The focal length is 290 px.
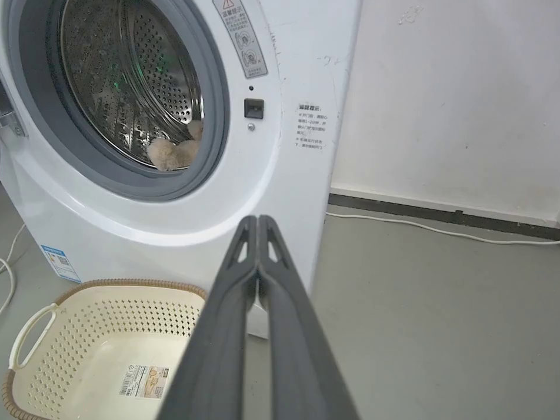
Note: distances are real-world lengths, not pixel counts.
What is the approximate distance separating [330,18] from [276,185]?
18.1 cm

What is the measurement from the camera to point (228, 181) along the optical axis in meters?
0.419

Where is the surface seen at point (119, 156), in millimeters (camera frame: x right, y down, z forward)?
(-307, -104, 535)

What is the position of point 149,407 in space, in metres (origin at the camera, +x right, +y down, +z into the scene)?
(-0.236, 0.357, 0.479)

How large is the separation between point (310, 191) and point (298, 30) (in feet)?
0.562

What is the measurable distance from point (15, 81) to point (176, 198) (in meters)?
0.300

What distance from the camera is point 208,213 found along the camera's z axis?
45.8 centimetres

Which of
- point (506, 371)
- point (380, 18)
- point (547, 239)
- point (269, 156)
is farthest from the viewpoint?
point (547, 239)

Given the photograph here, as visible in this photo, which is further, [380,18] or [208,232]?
[380,18]

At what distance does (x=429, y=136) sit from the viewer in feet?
2.735

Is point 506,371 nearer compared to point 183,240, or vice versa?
point 183,240

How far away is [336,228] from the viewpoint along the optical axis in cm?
97.0

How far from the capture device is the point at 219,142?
1.270 ft

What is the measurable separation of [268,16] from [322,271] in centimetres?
63.8

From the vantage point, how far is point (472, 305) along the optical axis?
73.3 centimetres

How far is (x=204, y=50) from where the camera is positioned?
0.331 metres

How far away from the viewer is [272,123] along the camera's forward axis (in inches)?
14.08

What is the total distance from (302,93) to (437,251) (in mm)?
758

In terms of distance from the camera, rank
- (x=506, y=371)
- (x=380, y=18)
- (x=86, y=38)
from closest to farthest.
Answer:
(x=86, y=38) < (x=506, y=371) < (x=380, y=18)

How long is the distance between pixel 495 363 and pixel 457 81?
2.110 ft

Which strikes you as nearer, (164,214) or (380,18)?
(164,214)

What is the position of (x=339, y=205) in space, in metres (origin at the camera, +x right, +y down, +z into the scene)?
(0.202, -0.018, 1.027)

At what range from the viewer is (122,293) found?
53.4 centimetres
